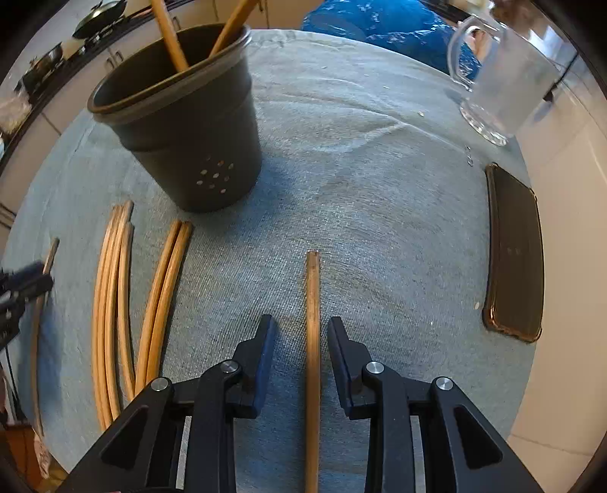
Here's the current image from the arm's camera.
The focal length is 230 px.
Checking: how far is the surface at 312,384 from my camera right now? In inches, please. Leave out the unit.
4.4

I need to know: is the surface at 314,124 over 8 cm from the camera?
Yes.

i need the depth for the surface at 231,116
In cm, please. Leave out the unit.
8.8

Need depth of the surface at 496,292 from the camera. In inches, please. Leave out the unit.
4.9

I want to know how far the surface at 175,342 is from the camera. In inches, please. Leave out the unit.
4.8

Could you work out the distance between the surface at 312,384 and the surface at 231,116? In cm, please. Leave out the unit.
14.0

